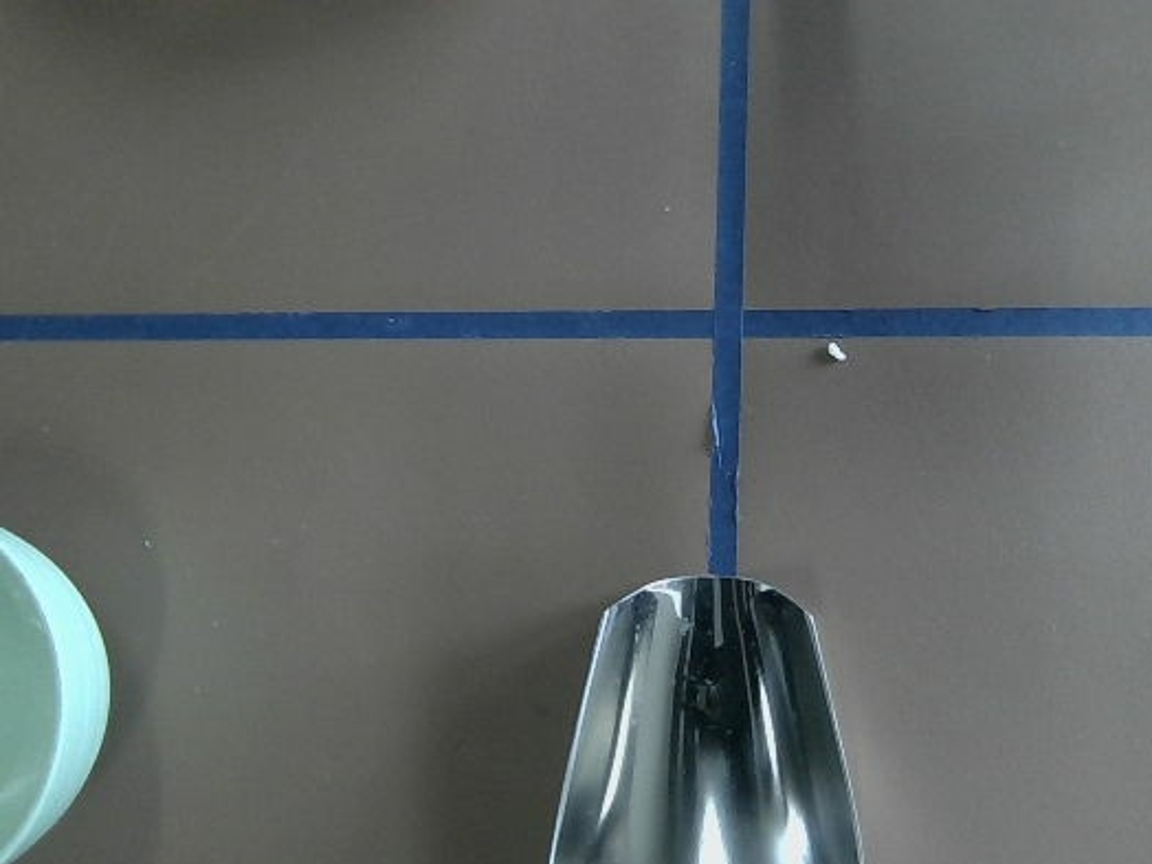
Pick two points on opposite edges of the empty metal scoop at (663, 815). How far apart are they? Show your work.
Actual size ~ 9.4 cm
Opposite edges: (559, 815), (854, 815)
Size in pixels = 854 - 559 = 295 px
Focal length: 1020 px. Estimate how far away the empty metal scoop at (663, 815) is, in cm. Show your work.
Distance = focal length * actual size / size in pixels = 1020 * 9.4 / 295 = 32.5 cm
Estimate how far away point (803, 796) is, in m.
0.327
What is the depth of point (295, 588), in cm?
37.0
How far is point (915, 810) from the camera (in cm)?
34.6
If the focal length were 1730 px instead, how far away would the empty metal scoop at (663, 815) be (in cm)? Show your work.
Distance = focal length * actual size / size in pixels = 1730 * 9.4 / 295 = 55.1 cm
